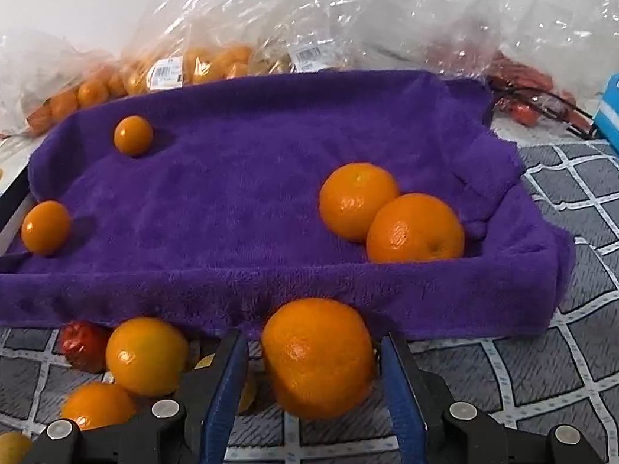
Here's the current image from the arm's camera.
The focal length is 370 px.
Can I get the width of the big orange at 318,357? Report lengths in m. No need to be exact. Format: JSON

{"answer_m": 0.04}

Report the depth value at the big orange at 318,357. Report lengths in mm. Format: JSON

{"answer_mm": 105}

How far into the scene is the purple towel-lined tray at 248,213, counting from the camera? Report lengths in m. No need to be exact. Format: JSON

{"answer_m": 0.20}

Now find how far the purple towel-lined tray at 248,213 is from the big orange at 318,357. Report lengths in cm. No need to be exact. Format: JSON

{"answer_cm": 11}

